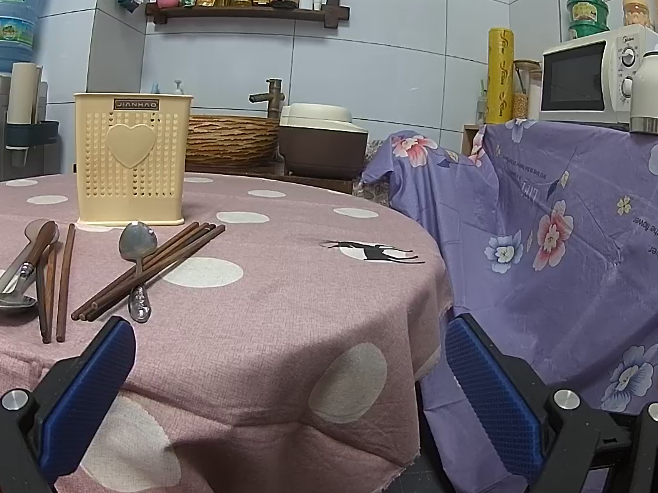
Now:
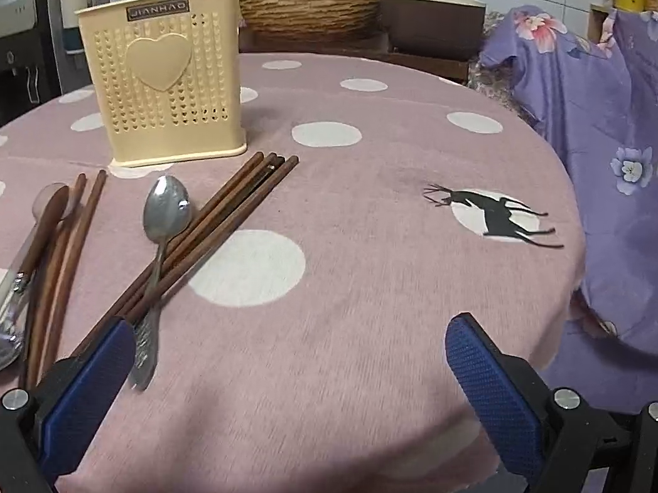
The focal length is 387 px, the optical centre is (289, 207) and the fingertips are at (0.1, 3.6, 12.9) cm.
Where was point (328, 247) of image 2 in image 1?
[256, 265]
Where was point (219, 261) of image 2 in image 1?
[181, 270]
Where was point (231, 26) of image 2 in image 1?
[185, 127]
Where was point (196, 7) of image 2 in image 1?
[163, 107]
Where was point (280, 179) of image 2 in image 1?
[214, 236]
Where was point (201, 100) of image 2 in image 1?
[156, 179]
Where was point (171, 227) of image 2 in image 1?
[144, 249]
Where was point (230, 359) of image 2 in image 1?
[202, 309]
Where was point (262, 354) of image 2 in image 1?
[224, 305]
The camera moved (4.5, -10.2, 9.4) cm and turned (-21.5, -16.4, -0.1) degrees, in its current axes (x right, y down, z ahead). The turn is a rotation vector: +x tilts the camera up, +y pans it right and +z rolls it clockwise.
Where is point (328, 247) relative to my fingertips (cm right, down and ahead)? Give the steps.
Match in image 1: (256, 265)
Lens distortion: small
With the camera's turn undone = (256, 265) rotated by (21.5, 16.4, 0.1) degrees = (370, 117)
Disparity in y = 117 − 247 = -130 px
Pixels from centre = 117 − 207 = -90 px
Depth = (focal length × move down − pixels from centre × move ahead) / disparity = (387 × (-10.2) − (-90) × 9.4) / (-130) = (-3947.4 − (-846)) / (-130) = -3101.4 / (-130) = 23.9 cm
Right of the camera = (x − centre x) × depth / focal length = (328 − 289) × 23.9 / 387 = 2.4 cm
Down from the camera = (y − centre y) × depth / focal length = (247 − 207) × 23.9 / 387 = 2.5 cm
From the fingertips = (right, down, depth) − fingertips = (2.4, 2.5, 23.9) − (0.1, 3.6, 12.9) = (2.3, -1.1, 11.0) cm
Would the fingertips close on that exact spot? no
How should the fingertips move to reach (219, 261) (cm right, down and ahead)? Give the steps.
Match in image 1: (181, 270)
Lens distortion: small
With the camera's turn undone = (181, 270) rotated by (21.5, 16.4, 0.1) degrees = (295, 122)
Disparity in y = 122 − 261 = -139 px
Pixels from centre = 122 − 207 = -85 px
Depth = (focal length × move down − pixels from centre × move ahead) / disparity = (387 × (-10.2) − (-85) × 9.4) / (-139) = (-3947.4 − (-799)) / (-139) = -3148.4 / (-139) = 22.7 cm
Right of the camera = (x − centre x) × depth / focal length = (219 − 289) × 22.7 / 387 = -4.1 cm
Down from the camera = (y − centre y) × depth / focal length = (261 − 207) × 22.7 / 387 = 3.2 cm
From the fingertips = (right, down, depth) − fingertips = (-4.1, 3.2, 22.7) − (0.1, 3.6, 12.9) = (-4.2, -0.4, 9.8) cm
Would the fingertips close on that exact spot? no
